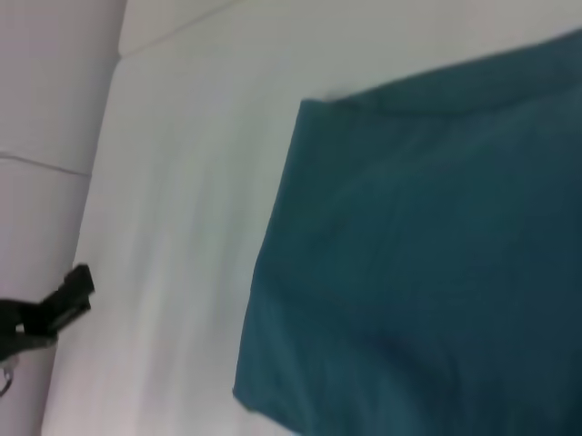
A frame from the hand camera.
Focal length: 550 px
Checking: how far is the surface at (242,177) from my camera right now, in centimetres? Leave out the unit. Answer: 48.5
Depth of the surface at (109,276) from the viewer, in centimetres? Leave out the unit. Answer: 66.7
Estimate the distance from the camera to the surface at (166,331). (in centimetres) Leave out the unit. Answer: 53.4
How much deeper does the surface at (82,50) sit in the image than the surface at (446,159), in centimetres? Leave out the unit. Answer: 49.8
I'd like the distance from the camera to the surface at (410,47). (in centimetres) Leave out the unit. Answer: 36.0
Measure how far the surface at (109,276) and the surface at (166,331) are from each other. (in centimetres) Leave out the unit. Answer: 17.1
